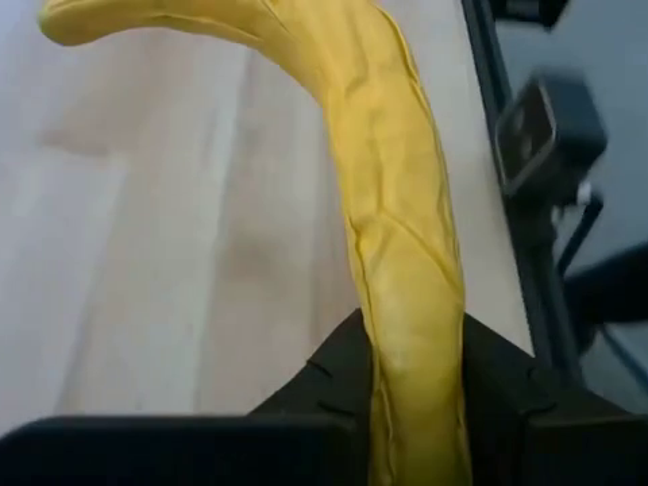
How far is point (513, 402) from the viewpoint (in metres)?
0.06

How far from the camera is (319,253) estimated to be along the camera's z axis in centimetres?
19.7

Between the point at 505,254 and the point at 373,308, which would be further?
the point at 505,254

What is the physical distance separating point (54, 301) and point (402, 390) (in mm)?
158

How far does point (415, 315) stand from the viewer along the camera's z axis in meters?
0.08

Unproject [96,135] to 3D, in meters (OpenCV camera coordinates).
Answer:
(-0.108, -0.052, 0.222)

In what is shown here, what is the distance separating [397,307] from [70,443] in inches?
2.12

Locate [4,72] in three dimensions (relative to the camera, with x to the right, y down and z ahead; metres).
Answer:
(-0.160, -0.086, 0.237)

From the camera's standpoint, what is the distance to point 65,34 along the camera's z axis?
129mm

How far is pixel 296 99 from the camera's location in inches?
9.51

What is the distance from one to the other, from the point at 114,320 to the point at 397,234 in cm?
13.9

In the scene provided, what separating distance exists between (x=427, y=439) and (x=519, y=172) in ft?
0.52

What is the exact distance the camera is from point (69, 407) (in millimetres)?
163

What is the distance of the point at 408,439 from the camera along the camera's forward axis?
0.245ft

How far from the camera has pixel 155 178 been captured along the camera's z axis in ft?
0.69

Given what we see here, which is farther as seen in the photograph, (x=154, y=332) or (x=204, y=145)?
(x=204, y=145)

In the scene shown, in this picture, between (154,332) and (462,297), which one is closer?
(462,297)

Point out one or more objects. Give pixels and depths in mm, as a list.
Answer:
- banana (393, 231): 82 mm
